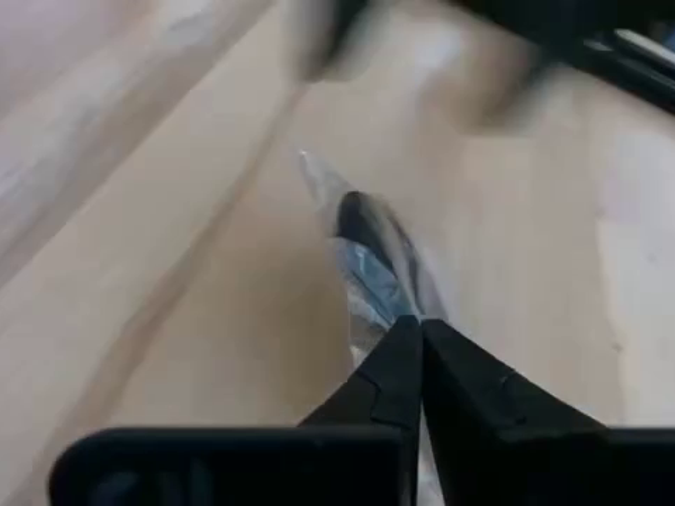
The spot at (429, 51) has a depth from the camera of 12 in.
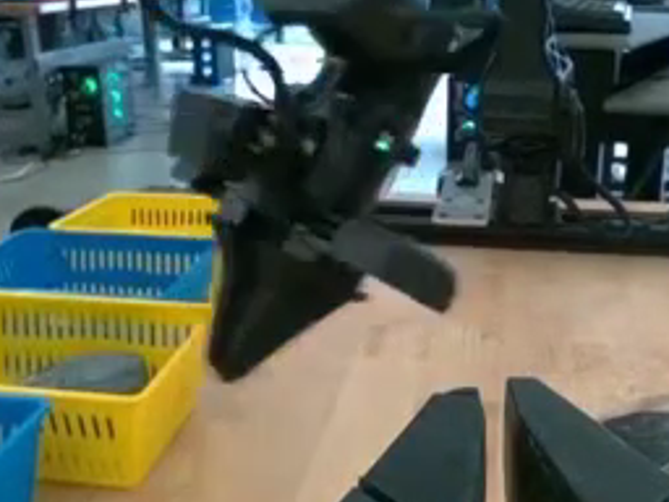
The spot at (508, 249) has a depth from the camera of 28 in.
